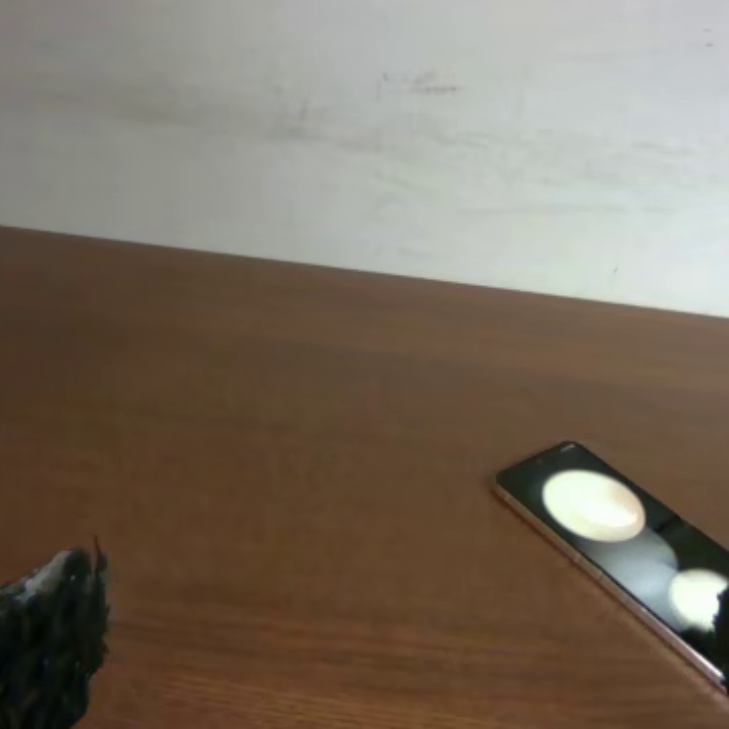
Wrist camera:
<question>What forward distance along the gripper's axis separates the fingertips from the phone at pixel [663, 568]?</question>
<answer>Approximately 18.1 centimeters.</answer>
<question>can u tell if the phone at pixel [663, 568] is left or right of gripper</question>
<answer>Right.</answer>
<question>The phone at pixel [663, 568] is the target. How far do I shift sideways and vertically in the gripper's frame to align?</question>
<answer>Right 12.1 centimeters, then down 16.4 centimeters.</answer>
